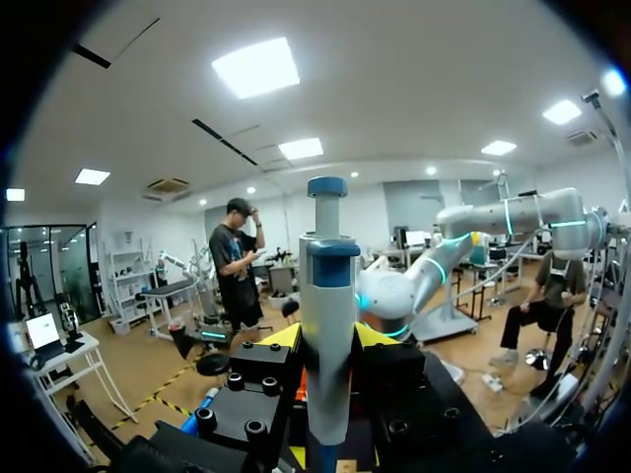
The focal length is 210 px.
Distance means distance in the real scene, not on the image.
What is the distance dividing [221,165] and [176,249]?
3.067 m

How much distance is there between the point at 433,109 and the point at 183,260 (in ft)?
20.303

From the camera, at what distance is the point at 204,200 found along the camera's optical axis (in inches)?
178.92

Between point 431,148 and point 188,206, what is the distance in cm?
581.7

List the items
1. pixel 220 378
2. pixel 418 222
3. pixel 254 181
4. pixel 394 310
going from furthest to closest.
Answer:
pixel 418 222
pixel 254 181
pixel 220 378
pixel 394 310

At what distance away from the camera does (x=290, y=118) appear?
6.765 ft

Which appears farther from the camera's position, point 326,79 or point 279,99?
point 279,99

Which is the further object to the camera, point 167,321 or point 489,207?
point 167,321

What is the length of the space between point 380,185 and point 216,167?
3.964 meters

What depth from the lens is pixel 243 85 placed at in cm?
124.3

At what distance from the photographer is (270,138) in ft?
8.040

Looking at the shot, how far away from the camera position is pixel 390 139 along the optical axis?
2.844 m

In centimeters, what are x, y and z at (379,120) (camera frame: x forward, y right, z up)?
(226.4, 68.0, 161.0)

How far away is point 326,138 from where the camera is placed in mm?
2714

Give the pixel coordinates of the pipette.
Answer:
(330, 267)

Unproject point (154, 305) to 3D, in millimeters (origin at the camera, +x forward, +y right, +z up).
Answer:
(3315, -3764, -1302)

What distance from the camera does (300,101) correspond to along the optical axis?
175.6 centimetres

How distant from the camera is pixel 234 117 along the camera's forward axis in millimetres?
1766
